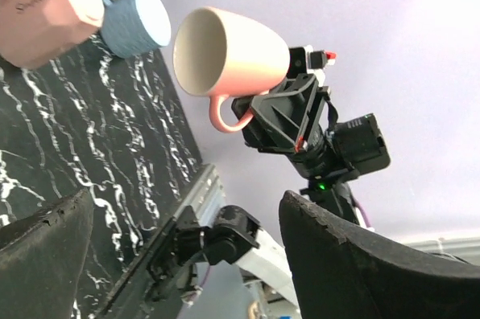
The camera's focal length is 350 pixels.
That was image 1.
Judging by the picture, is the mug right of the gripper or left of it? left
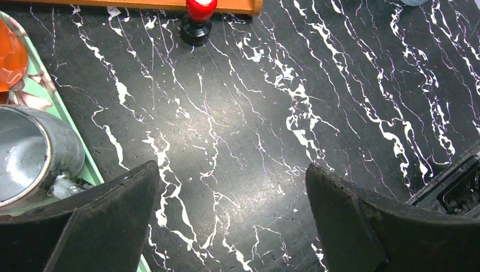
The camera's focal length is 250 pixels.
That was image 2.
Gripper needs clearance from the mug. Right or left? right
